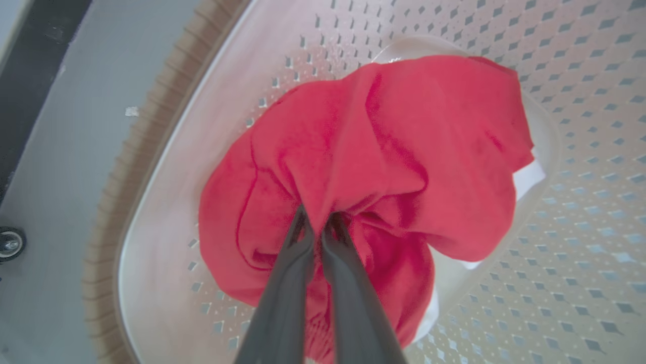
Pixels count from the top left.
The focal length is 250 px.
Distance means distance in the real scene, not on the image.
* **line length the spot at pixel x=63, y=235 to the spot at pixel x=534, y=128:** 44.3 cm
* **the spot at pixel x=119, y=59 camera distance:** 25.2 cm
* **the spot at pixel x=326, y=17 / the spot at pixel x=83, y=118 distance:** 28.8 cm
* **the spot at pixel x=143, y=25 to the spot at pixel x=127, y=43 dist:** 2.5 cm
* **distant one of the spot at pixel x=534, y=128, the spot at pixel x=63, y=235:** the spot at pixel x=63, y=235
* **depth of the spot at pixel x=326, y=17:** 13.4 cm
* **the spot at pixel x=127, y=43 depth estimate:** 25.1 cm
